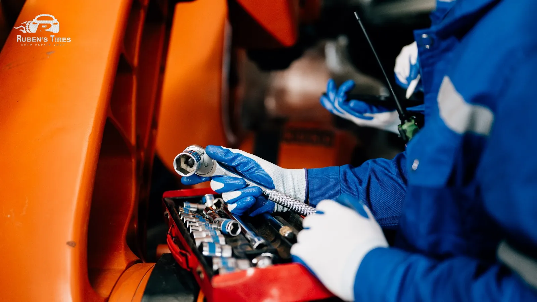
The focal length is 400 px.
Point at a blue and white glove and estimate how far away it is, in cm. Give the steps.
Position in the image: (255, 174)
Endpoints: (181, 178), (304, 191)
Apparent span = sqrt((304 - 181)**2 + (191 - 178)**2) = 124 px
Real span ~ 21.3 cm
Depth = focal length * real span / apparent span = 400 * 21.3 / 124 = 68.7 cm
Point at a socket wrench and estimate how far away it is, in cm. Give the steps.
Position in the image: (215, 168)
Endpoints: (178, 154), (314, 212)
Apparent span = sqrt((314 - 178)**2 + (212 - 154)**2) = 148 px
Real span ~ 23.7 cm
Depth = focal length * real span / apparent span = 400 * 23.7 / 148 = 64.1 cm
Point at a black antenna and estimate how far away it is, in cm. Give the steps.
Position in the image: (385, 77)
Endpoints: (355, 12), (405, 119)
Apparent span = sqrt((405 - 355)**2 + (119 - 12)**2) = 118 px
Real span ~ 22.3 cm
Depth = focal length * real span / apparent span = 400 * 22.3 / 118 = 75.6 cm
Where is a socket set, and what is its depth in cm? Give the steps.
Position in the image: (237, 250)
Endpoints: (164, 212), (329, 296)
Apparent span = sqrt((329 - 164)**2 + (296 - 212)**2) = 185 px
Real span ~ 24.9 cm
Depth = focal length * real span / apparent span = 400 * 24.9 / 185 = 53.8 cm
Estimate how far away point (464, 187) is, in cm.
46.3
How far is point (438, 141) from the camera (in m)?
0.448
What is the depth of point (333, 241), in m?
0.491
